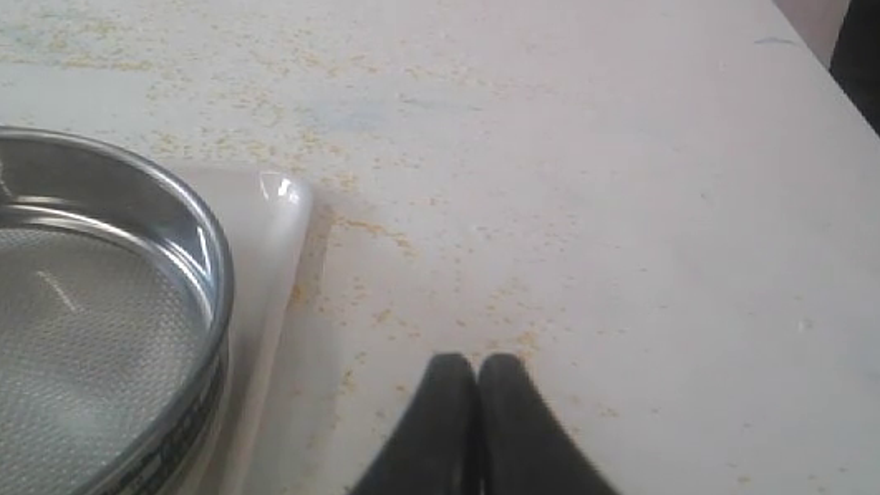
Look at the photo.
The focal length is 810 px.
To be in line with the tray near column 267, row 272, the fingertips should slide 8 centimeters to the left.
